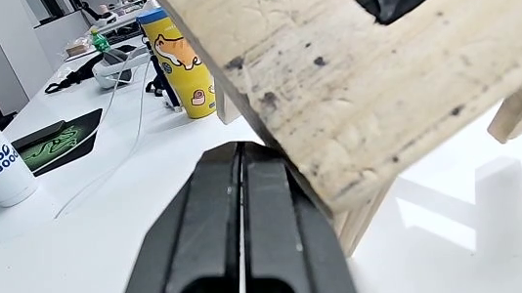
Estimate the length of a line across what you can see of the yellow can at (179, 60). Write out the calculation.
Real size ≈ 20.5 cm
Edges: (153, 11), (208, 114)
Size in the image = √((208 - 153)² + (114 - 11)²) = 117 px
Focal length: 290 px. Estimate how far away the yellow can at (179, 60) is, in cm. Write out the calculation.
Distance = focal length · real size / size in the image = 290 · 20.5 / 117 = 50.8 cm
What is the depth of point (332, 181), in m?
0.071
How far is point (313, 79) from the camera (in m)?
0.078
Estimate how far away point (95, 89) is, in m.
1.028
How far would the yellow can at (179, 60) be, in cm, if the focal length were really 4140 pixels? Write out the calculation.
Distance = focal length · real size / size in the image = 4140 · 20.5 / 117 = 725.4 cm
